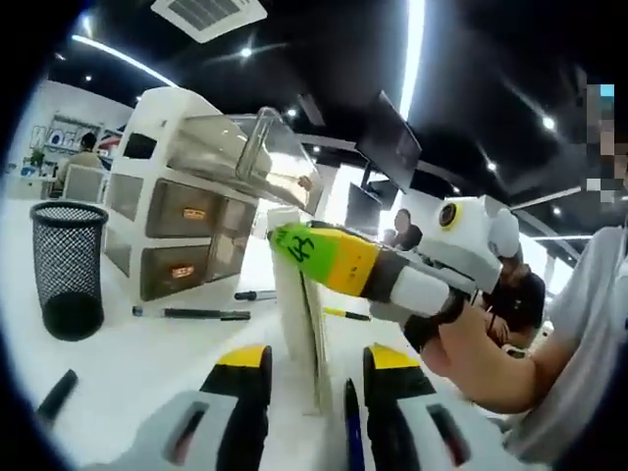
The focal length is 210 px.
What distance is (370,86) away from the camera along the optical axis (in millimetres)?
2073

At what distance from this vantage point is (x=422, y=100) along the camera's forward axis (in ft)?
6.394

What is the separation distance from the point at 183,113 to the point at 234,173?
0.111m

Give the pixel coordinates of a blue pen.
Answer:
[350, 442]

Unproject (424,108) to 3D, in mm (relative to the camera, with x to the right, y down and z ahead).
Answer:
(1460, -1934, 2088)

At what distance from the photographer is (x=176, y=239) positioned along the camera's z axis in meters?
0.190

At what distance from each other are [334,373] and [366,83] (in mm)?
3017

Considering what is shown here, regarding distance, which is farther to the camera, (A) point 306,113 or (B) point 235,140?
(A) point 306,113

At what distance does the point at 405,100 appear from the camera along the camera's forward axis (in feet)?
5.373

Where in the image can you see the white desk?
[128,353]

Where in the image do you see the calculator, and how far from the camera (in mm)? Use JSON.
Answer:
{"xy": [297, 294], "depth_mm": 113}

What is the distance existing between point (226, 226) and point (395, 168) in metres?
1.042

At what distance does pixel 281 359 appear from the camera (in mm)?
181

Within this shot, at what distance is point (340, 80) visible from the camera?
2108 millimetres

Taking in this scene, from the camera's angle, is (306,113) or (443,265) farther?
(306,113)

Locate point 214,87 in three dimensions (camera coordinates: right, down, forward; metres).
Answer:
(-1.813, -2.815, 2.453)

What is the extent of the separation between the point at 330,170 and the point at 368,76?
9.797 ft

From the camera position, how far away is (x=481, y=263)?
116mm

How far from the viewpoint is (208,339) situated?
0.556 feet

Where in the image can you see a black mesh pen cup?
[63,265]

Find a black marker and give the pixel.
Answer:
(54,392)

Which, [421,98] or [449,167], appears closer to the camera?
[421,98]
